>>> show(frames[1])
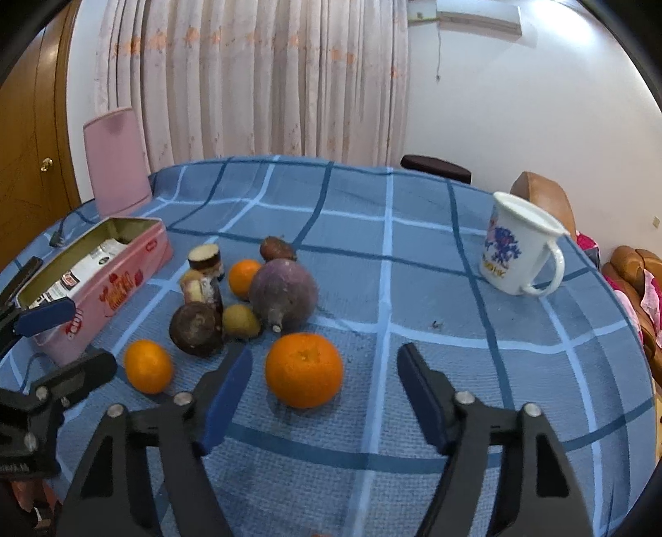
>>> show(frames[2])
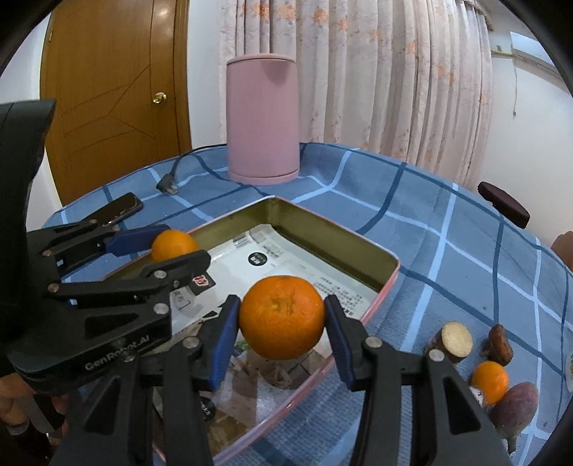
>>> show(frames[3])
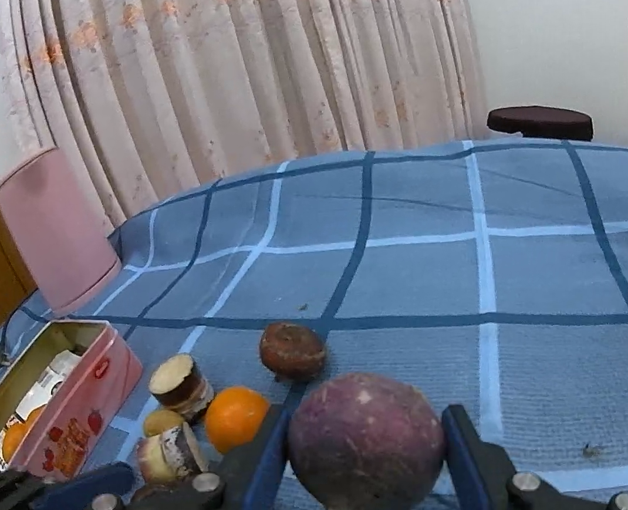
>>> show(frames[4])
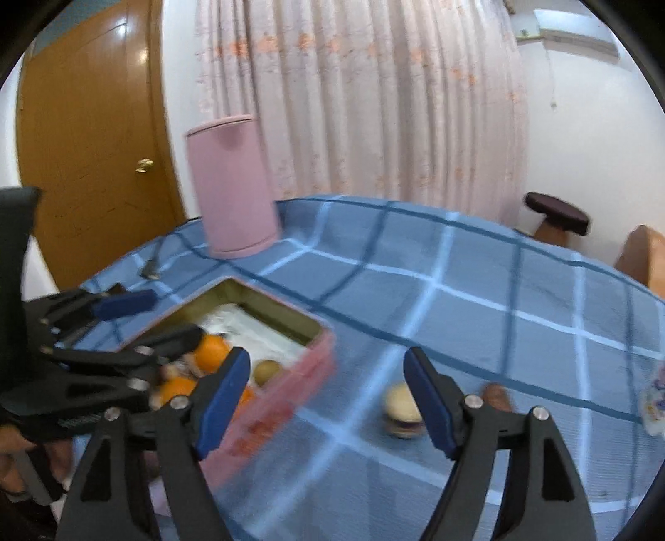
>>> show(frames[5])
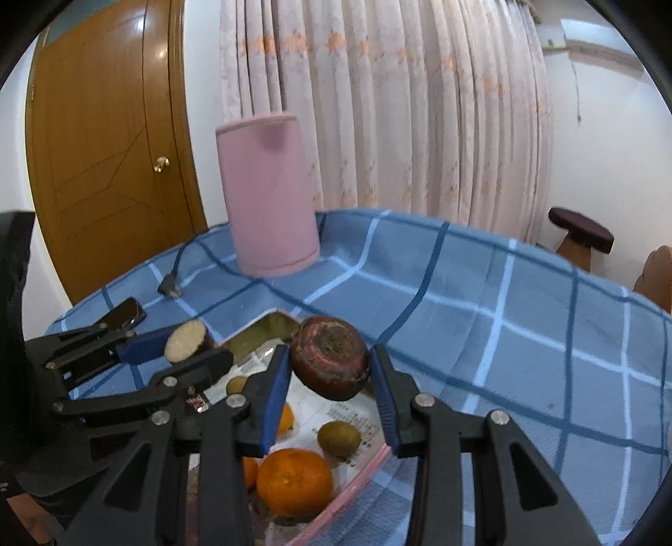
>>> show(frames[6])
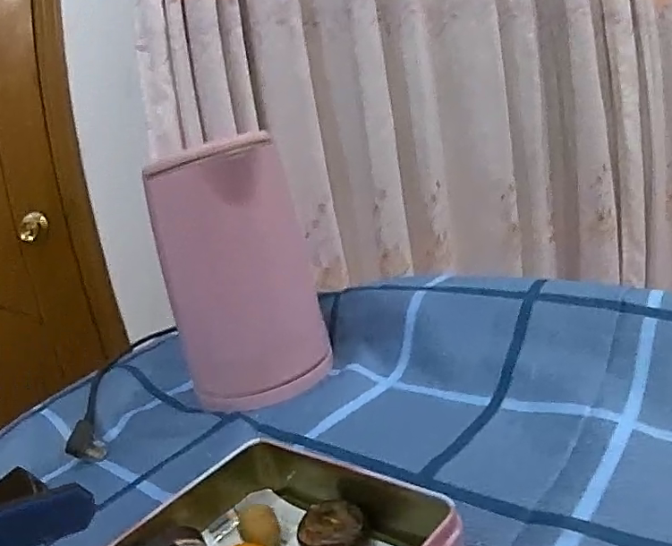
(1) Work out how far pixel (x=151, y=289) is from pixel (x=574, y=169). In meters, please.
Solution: 1.08 meters.
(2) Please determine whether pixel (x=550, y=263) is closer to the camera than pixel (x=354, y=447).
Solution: No.
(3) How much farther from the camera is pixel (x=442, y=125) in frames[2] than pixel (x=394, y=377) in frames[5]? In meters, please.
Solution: 1.01 meters.
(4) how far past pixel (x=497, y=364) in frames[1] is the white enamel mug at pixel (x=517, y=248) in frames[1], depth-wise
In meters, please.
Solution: 0.04 meters.
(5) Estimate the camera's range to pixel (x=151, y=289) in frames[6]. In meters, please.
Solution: 1.17 meters.
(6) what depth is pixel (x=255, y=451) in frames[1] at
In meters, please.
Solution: 0.12 meters.
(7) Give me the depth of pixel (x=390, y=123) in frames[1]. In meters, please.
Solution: 1.92 meters.
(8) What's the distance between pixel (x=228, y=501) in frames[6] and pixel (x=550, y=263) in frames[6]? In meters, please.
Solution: 1.25 meters.
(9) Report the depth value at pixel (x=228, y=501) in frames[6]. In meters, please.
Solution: 0.31 meters.
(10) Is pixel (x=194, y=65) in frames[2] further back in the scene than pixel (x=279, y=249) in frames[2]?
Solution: Yes.
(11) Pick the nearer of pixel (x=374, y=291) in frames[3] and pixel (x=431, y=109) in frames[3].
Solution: Pixel (x=374, y=291) in frames[3].
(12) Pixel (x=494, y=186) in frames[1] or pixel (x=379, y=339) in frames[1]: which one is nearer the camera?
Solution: Pixel (x=379, y=339) in frames[1].
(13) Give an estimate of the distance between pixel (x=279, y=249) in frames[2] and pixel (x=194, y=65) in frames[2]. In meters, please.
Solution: 1.02 meters.
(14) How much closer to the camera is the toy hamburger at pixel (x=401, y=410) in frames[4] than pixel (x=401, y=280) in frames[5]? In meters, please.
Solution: 0.19 meters.
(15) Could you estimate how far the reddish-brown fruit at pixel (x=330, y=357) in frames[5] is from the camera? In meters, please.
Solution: 0.10 meters.
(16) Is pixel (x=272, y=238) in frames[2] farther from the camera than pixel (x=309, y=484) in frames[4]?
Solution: Yes.
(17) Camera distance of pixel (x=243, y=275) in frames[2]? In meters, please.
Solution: 0.20 meters.
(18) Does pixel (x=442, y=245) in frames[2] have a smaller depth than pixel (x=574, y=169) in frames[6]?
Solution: Yes.
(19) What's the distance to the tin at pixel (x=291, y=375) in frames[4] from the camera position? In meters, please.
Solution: 0.16 meters.
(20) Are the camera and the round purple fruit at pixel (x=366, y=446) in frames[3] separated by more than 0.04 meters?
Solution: Yes.
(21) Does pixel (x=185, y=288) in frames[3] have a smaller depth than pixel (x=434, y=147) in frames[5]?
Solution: Yes.
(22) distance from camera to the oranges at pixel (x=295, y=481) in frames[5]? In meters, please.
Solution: 0.11 meters.
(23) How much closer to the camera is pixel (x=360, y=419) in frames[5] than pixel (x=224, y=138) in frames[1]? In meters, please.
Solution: 0.91 meters.
